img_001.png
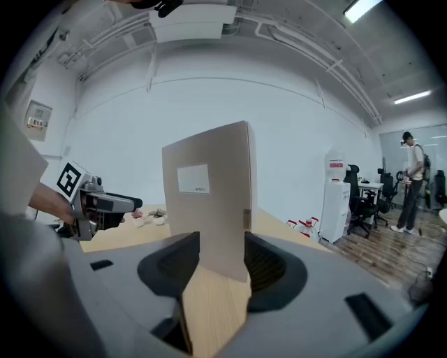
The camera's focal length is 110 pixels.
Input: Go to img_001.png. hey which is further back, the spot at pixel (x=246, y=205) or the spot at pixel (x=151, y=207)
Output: The spot at pixel (x=151, y=207)
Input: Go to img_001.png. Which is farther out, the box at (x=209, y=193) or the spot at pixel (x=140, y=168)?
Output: The spot at pixel (x=140, y=168)
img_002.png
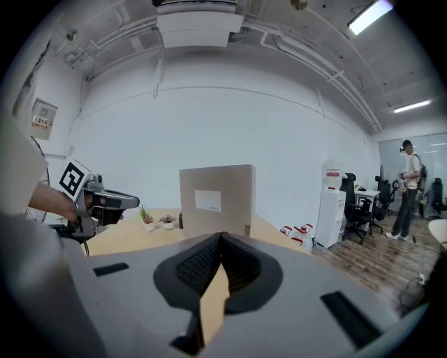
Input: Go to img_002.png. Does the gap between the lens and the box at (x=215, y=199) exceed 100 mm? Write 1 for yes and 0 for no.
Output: 1
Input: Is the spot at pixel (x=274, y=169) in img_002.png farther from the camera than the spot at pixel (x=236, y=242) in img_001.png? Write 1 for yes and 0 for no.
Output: 1
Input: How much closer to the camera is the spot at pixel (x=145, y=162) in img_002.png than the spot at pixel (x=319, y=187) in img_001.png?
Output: 220 mm
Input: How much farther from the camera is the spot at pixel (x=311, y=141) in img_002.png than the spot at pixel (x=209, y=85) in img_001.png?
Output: 283 mm
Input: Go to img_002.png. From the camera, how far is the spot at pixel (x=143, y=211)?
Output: 528 mm
